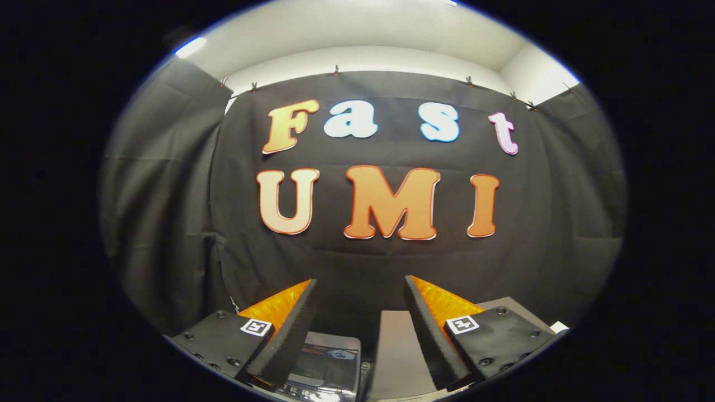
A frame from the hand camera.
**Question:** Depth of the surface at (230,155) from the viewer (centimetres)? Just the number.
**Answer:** 77.9

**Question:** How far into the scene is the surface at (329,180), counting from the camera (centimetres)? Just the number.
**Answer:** 73.2

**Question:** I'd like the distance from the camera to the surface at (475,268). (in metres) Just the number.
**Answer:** 0.674

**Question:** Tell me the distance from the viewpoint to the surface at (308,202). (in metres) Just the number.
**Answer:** 0.738

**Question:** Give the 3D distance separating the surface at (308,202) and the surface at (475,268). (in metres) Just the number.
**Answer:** 0.843

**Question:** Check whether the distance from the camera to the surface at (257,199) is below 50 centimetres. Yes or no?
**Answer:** No

